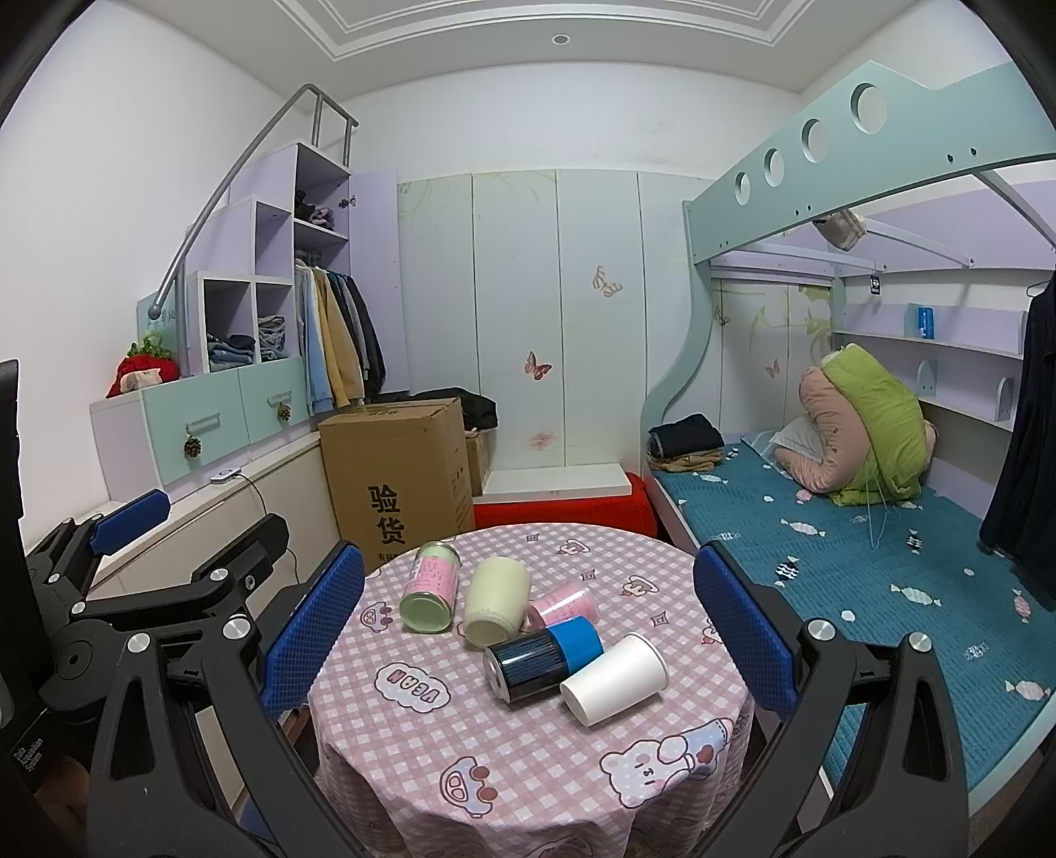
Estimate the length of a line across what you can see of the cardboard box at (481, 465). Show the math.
True span ≈ 28.6 cm
Edges: (481, 430), (481, 495)
Span in the image = 495 - 430 = 65 px
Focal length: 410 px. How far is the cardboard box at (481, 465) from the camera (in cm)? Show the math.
Distance from the camera = focal length × true span / span in the image = 410 × 28.6 / 65 = 180.4 cm
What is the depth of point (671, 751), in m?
0.265
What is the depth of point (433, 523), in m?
1.314
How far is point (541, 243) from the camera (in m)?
1.761
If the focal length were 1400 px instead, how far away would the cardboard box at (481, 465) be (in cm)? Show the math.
Distance from the camera = focal length × true span / span in the image = 1400 × 28.6 / 65 = 616.0 cm
